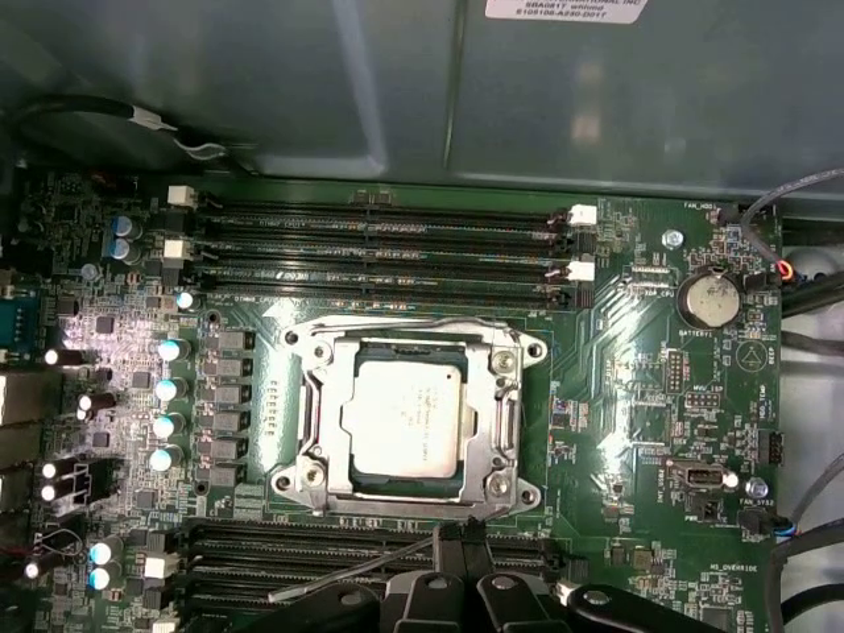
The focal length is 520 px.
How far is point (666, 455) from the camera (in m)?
0.200
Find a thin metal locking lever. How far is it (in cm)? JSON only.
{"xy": [350, 571], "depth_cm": 19.0}
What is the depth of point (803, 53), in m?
0.113
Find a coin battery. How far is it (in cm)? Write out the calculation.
Pixel: (711, 298)
Opposite edges: (677, 298), (740, 298)
Apparent size = 740 − 677 = 63 px
Real size ≈ 2.3 cm
Depth = focal length × real size / apparent size = 520 × 2.3 / 63 = 19.0 cm
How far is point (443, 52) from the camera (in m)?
0.119
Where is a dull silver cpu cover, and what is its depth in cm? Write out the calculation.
Pixel: (508, 413)
Opposite edges: (300, 412), (520, 422)
Apparent size = √((520 − 300)² + (422 − 412)²) = 220 px
Real size ≈ 8.3 cm
Depth = focal length × real size / apparent size = 520 × 8.3 / 220 = 19.6 cm
